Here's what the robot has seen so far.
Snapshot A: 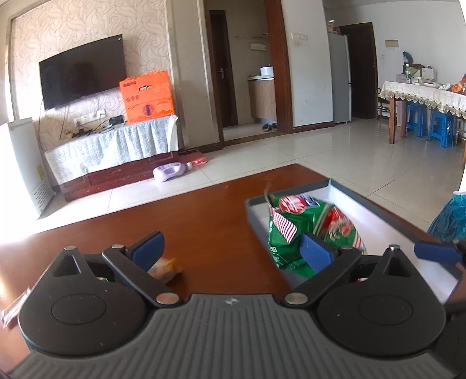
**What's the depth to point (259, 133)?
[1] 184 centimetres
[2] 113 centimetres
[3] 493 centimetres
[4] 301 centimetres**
4

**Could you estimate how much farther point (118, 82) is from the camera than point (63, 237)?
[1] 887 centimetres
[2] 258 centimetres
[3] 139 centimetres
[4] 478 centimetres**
3

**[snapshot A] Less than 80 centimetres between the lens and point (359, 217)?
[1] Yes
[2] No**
1

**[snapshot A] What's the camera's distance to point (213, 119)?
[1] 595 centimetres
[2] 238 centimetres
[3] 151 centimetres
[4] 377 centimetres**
2

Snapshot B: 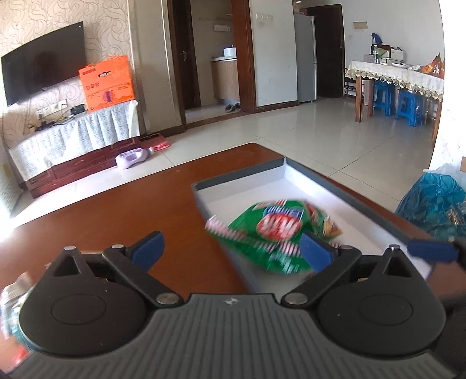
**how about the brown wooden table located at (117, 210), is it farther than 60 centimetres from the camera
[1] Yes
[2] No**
2

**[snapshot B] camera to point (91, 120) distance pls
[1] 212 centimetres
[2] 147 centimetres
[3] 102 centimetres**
2

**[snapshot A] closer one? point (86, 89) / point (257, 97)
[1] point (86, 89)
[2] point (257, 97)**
1

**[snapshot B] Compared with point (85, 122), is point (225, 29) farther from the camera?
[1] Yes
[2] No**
1

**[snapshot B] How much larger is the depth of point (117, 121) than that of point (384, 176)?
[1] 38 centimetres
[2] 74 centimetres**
1

